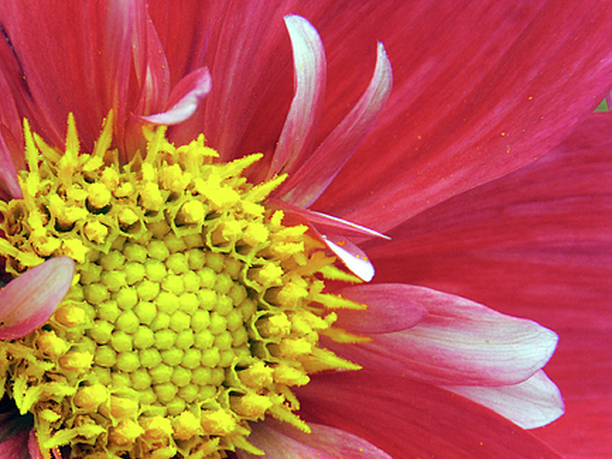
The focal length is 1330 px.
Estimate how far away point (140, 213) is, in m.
0.079
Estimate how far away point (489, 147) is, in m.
0.082
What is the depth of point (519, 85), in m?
0.081
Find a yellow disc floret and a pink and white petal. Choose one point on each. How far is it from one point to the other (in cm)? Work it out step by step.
Yellow disc floret: pixel (160, 310), depth ≈ 7.9 cm
Pink and white petal: pixel (445, 338), depth ≈ 8.0 cm
Gap in the image plane ≈ 1.7 cm
Depth gap = 8.0 - 7.9 = 0.1 cm
Distance = √(gap in the image plane² + depth gap²) = √(1.7² + 0.1²) = 1.7 cm
